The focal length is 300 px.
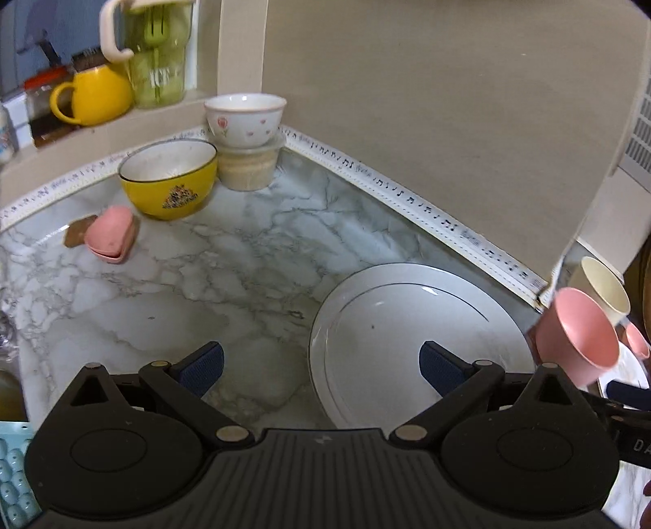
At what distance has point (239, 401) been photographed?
210 millimetres

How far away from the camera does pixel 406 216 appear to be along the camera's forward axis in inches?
12.57

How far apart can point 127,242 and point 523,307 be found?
42.4cm

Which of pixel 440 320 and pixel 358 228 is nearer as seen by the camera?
pixel 440 320

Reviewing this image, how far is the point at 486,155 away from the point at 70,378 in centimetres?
42.8

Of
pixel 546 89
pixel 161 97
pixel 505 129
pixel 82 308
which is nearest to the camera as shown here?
pixel 546 89

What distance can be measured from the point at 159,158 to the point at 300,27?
266 mm

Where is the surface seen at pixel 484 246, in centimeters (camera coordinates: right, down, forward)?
(16.6, -2.4, 28.0)

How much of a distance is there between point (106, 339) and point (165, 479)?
0.25 metres

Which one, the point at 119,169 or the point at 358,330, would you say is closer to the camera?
the point at 358,330

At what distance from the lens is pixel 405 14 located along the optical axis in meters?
0.21

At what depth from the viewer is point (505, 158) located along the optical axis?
0.739 ft

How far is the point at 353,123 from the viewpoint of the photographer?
337mm

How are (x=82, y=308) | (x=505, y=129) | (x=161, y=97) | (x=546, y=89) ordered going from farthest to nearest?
1. (x=161, y=97)
2. (x=82, y=308)
3. (x=505, y=129)
4. (x=546, y=89)

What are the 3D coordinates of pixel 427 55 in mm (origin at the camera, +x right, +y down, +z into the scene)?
(101, -208, 227)

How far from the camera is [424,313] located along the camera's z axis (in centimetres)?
29.4

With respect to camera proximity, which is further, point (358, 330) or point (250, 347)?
point (358, 330)

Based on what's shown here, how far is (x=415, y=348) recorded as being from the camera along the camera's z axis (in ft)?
0.86

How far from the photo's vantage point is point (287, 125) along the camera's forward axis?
1.404 ft

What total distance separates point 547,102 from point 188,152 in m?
0.42

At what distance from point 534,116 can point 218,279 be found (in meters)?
0.33

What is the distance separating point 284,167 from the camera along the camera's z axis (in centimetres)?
44.7

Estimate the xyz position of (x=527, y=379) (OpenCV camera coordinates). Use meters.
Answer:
(0.071, 0.038, 0.083)
